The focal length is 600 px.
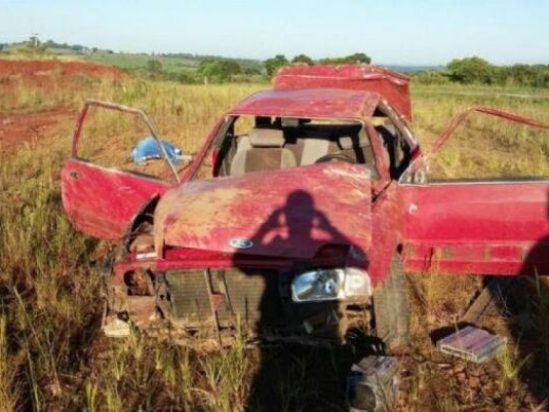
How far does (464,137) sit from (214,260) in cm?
1102

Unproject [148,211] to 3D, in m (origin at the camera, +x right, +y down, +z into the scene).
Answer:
(-0.90, 0.04, 4.28)

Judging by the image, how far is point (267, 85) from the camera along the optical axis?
26052 millimetres

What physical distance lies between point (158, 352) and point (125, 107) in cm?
175

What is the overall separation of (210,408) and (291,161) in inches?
94.7

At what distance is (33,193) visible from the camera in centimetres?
685

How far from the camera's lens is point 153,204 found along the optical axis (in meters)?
4.34

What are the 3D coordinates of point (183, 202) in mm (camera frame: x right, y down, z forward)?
(-543, -18, 3577)

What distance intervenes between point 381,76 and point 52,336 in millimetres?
3789

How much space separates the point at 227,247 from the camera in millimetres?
3147

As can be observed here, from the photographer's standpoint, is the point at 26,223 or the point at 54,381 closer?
the point at 54,381

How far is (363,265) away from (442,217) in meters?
1.25

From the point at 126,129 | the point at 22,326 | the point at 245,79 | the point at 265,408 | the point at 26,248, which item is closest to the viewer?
the point at 265,408

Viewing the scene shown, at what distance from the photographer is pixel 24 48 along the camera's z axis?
44333 millimetres

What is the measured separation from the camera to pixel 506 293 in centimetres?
466

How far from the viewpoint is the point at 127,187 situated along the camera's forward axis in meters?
4.62

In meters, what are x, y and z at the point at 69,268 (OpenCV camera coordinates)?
(-1.59, 0.49, 4.68)

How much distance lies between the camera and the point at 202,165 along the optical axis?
464 cm

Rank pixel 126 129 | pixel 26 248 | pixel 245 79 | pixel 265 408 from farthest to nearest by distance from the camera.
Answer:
1. pixel 245 79
2. pixel 126 129
3. pixel 26 248
4. pixel 265 408

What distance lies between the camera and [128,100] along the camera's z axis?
1647cm

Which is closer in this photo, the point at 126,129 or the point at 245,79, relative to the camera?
the point at 126,129

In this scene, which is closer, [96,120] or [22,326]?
[22,326]

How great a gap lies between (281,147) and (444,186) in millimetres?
1387
